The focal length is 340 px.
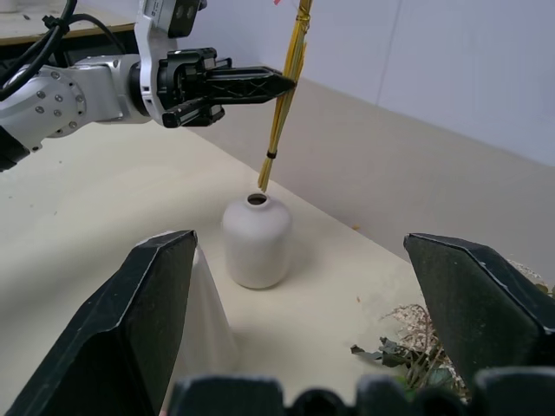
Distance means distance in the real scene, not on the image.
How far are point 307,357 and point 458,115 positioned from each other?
0.60 meters

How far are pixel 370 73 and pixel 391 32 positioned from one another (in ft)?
0.31

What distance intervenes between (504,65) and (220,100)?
56.8 cm

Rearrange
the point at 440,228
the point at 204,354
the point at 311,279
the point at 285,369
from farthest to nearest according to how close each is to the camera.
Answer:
the point at 440,228, the point at 311,279, the point at 285,369, the point at 204,354

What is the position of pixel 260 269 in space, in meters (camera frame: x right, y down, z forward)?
(-0.013, 0.063, 0.345)

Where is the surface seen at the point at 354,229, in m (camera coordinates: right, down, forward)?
(0.106, 0.030, 0.454)

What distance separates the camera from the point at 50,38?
0.24 metres

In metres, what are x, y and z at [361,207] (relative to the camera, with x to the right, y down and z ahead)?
(0.125, 0.001, 0.492)

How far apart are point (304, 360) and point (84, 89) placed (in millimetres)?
301

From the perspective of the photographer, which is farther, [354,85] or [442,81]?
[354,85]

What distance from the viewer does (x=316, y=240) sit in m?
0.43

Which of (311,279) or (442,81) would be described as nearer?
(311,279)

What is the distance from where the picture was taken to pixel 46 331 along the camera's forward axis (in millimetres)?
320

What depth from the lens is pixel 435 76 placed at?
69.3 cm

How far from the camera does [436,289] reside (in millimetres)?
87

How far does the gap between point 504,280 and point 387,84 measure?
793 mm

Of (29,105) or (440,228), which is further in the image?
(440,228)

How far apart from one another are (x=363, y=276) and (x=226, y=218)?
17.1 cm

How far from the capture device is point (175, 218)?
45.3 centimetres

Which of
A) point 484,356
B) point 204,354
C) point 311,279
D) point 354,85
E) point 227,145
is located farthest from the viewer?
point 354,85

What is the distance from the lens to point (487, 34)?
59.9 centimetres

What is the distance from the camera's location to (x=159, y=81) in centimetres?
27.4

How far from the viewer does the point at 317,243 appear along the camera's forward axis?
0.43 meters
